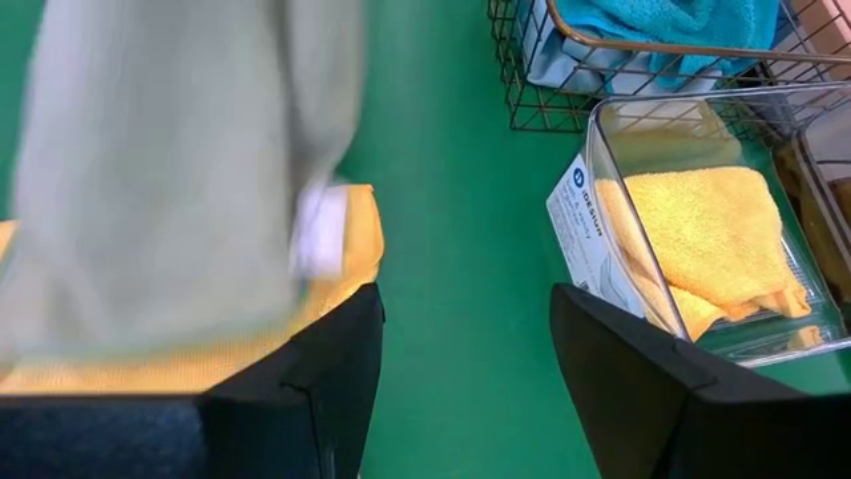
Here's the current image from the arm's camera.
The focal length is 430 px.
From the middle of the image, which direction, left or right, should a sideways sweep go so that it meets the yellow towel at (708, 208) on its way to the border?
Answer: Right.
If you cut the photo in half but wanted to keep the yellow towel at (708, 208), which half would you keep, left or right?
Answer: Right.
